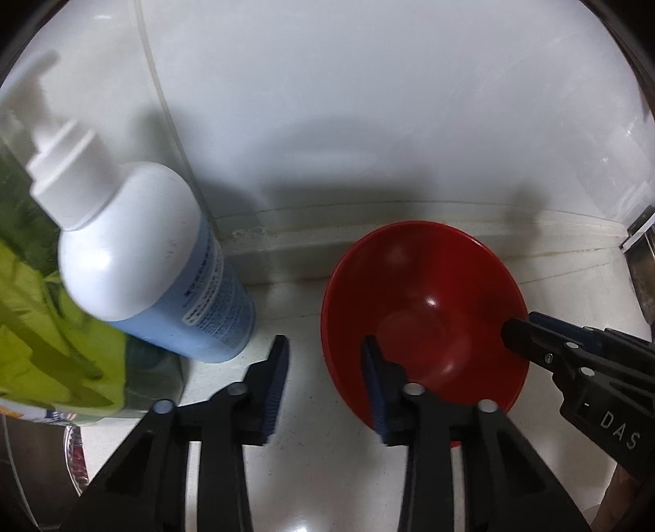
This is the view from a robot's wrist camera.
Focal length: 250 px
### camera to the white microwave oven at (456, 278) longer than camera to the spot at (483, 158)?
Not visible

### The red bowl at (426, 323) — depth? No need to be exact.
Approximately 15 centimetres

